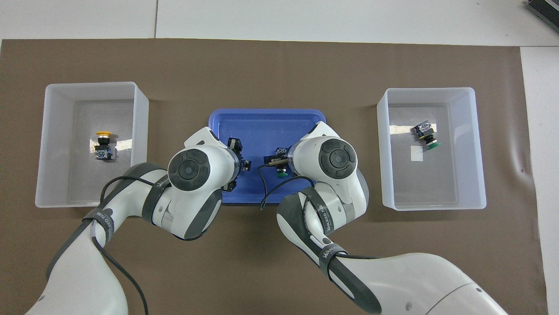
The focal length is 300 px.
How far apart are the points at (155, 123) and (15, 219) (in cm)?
47.0
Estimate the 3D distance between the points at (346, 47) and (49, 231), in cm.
101.6
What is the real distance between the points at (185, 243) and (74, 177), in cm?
37.2
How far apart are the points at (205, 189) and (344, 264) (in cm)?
25.5
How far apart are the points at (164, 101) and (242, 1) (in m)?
0.406
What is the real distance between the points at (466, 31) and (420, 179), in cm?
49.4
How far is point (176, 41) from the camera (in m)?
0.924
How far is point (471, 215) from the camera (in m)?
0.859
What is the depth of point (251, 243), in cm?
85.0
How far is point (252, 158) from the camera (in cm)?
87.9
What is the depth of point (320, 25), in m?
0.940
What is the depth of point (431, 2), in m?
0.962
